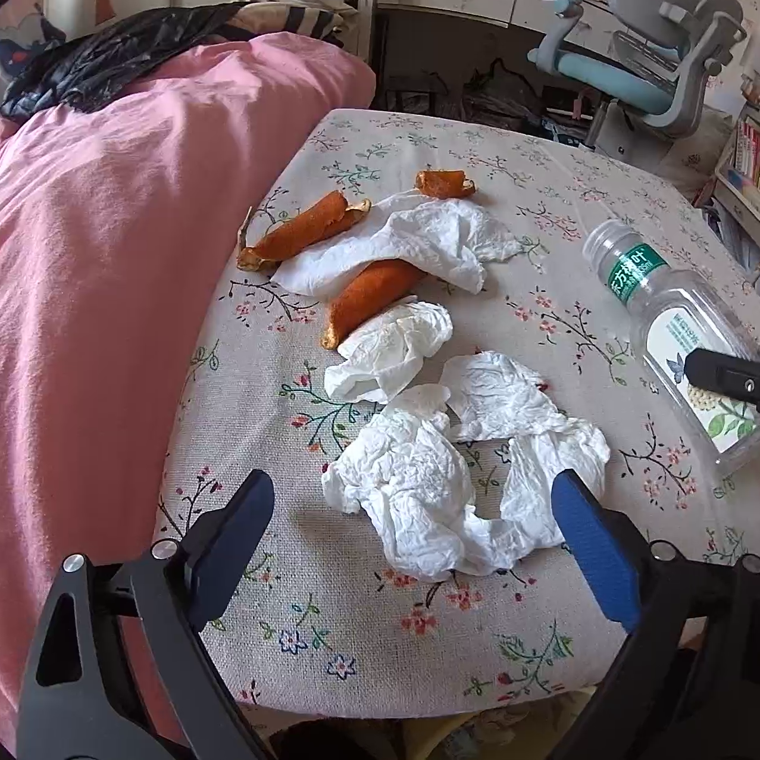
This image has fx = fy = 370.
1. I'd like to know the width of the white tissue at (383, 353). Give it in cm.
3.0 cm
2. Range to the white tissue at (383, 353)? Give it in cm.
14.5 cm
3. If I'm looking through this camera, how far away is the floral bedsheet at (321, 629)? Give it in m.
0.097 m
